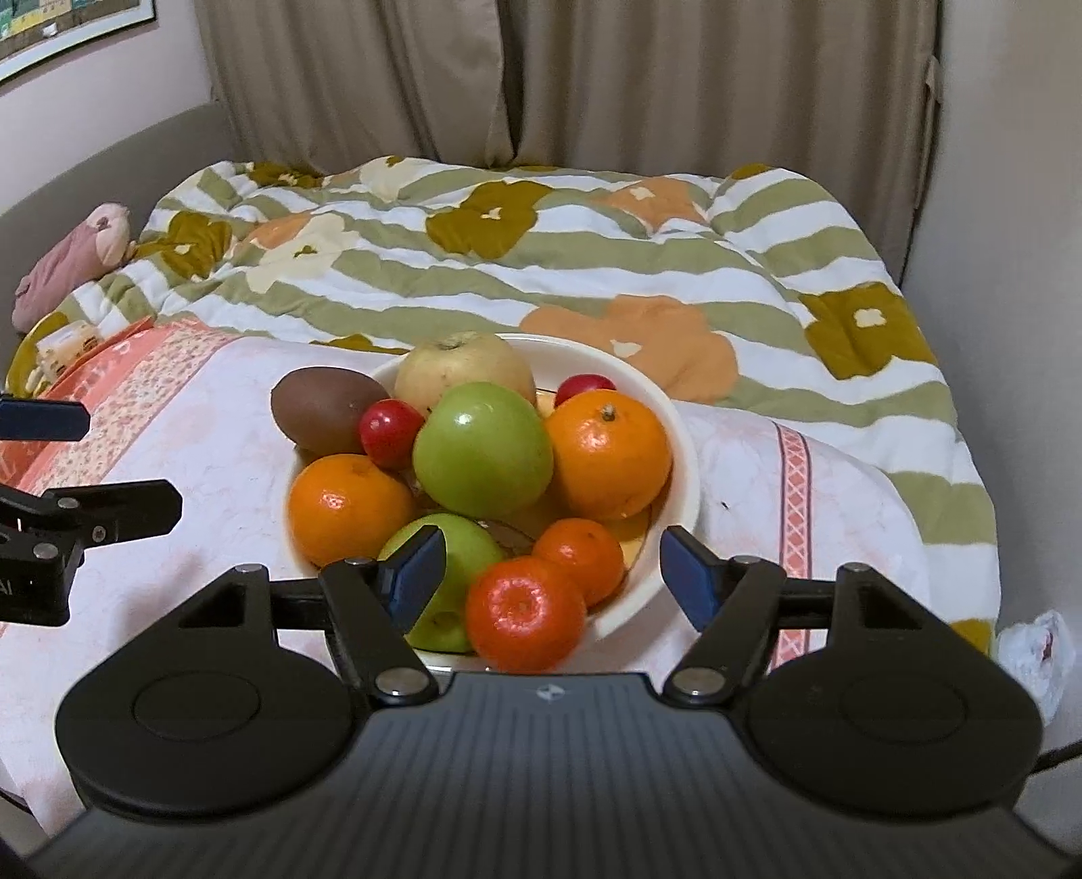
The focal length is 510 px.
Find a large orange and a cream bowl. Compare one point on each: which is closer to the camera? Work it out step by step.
Large orange: pixel (609, 454), depth ≈ 20.8 cm
Cream bowl: pixel (684, 433), depth ≈ 23.0 cm
Comparison: 20.8 < 23.0
Closer to the camera: large orange
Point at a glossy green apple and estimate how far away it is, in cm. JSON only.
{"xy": [484, 457], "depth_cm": 18.0}
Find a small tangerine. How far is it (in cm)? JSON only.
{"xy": [582, 555], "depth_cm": 18.8}
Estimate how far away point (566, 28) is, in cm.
93.4
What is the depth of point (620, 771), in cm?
4.3
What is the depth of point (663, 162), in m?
1.137
